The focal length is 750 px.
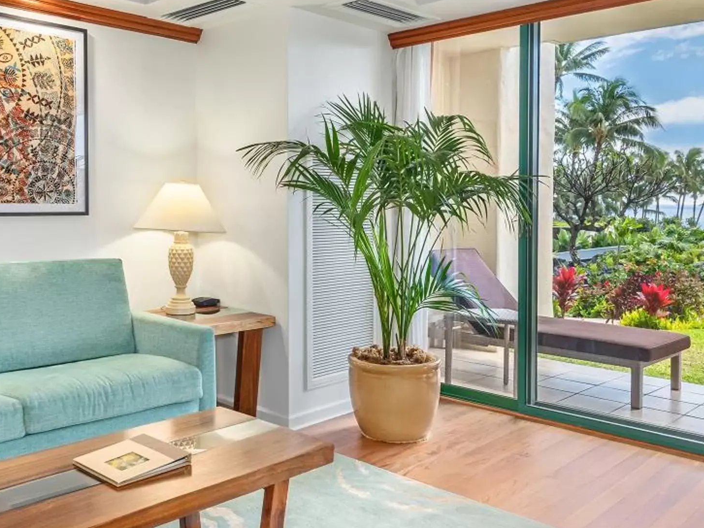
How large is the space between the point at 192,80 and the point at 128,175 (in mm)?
756

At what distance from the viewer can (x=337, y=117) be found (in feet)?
14.0

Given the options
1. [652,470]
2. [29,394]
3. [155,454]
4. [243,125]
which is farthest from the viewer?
[243,125]

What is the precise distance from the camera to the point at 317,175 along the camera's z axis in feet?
12.4

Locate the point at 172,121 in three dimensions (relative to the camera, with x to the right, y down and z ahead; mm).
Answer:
(-1065, -838, 4352)

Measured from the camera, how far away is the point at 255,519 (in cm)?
289

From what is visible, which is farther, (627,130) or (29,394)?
(627,130)

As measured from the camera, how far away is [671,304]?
389 cm

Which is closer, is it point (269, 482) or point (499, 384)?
point (269, 482)

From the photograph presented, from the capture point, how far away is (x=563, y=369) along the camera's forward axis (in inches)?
168

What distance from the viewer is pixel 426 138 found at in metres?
3.94

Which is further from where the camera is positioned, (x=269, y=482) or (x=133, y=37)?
(x=133, y=37)

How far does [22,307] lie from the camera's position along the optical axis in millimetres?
3361

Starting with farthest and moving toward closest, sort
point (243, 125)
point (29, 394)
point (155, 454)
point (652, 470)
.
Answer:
1. point (243, 125)
2. point (652, 470)
3. point (29, 394)
4. point (155, 454)

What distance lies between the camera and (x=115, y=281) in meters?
3.77

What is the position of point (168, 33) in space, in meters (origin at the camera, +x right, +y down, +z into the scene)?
(-1.07, -1.33, 4.27)

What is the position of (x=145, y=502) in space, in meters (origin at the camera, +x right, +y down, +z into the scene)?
(-0.53, 0.61, 1.88)

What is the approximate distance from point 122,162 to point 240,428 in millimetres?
2122

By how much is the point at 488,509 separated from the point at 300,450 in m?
1.08

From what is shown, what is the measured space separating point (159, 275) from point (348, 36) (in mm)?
1756

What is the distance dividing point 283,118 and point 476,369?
1897 mm

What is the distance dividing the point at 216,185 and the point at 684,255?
2.50 meters

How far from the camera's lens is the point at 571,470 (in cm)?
352
